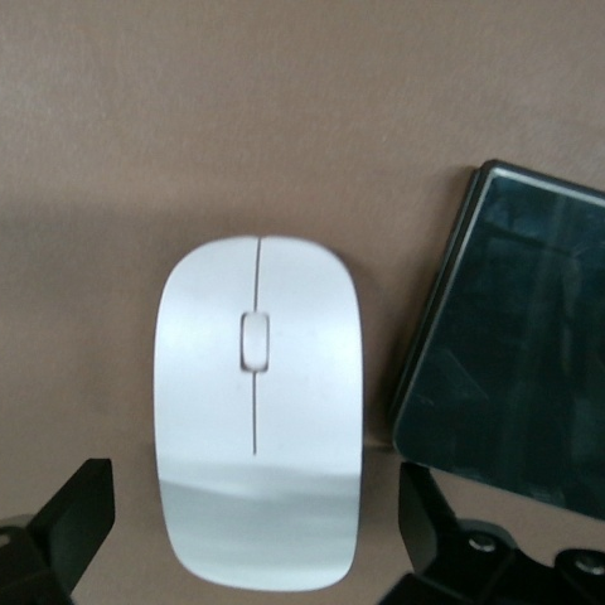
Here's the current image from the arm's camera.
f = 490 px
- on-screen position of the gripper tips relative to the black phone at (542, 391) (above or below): below
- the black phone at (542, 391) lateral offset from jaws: 7.7 cm to the right
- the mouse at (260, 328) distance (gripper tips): 7.1 cm
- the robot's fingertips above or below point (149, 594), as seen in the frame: above
